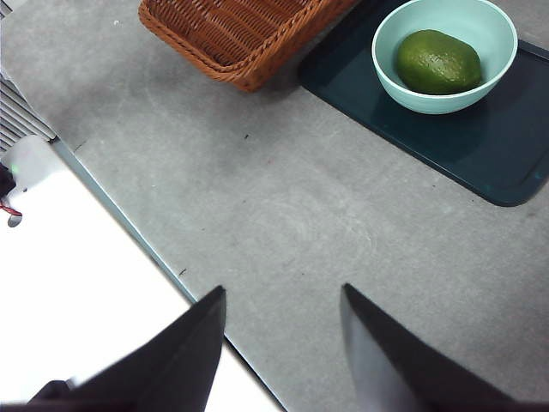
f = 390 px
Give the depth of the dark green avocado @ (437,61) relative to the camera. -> About 0.344 m
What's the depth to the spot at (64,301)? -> About 0.390 m
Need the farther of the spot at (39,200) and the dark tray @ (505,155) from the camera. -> The spot at (39,200)
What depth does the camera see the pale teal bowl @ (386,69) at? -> About 0.373 m
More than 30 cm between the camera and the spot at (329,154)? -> Yes
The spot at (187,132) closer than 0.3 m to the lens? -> No
